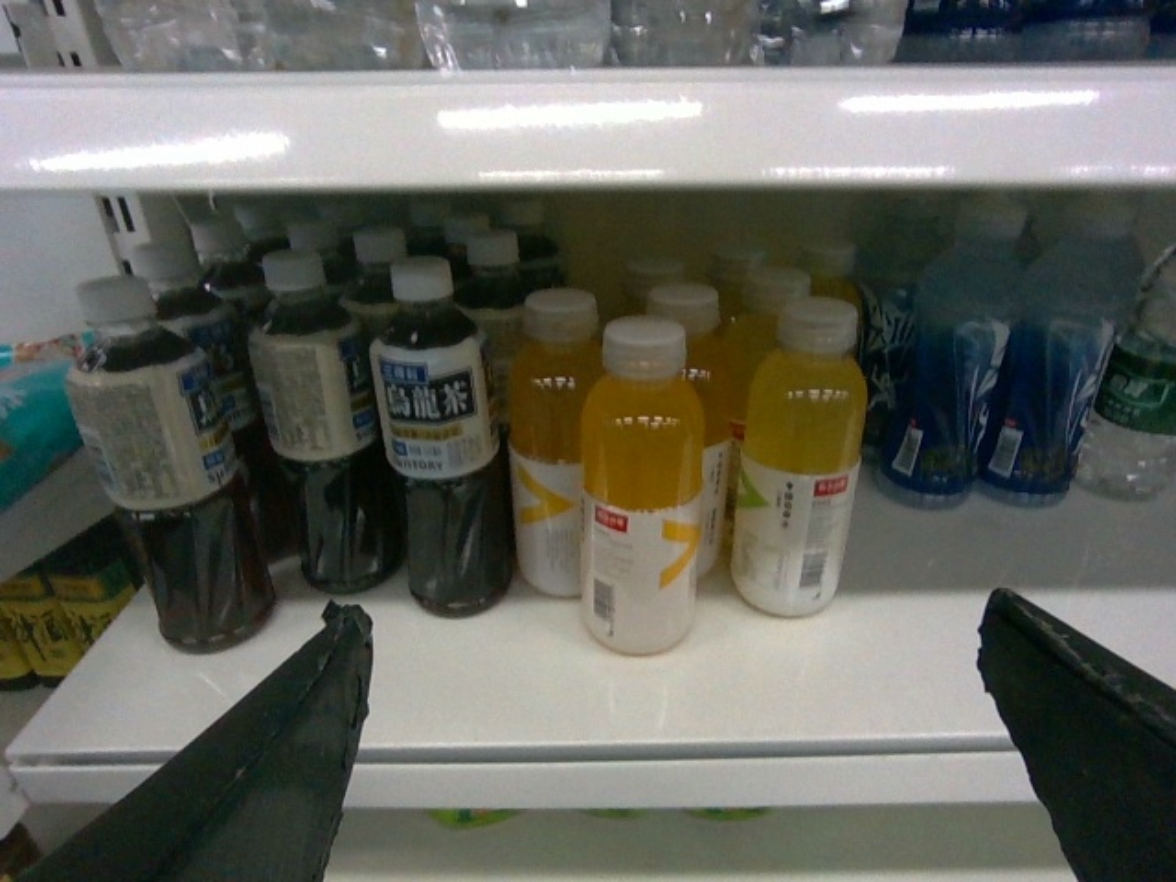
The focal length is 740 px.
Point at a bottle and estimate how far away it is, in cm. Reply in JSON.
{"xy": [644, 412], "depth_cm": 35.6}
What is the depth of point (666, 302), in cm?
40.0
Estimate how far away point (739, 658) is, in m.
0.415
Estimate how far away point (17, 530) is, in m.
0.455
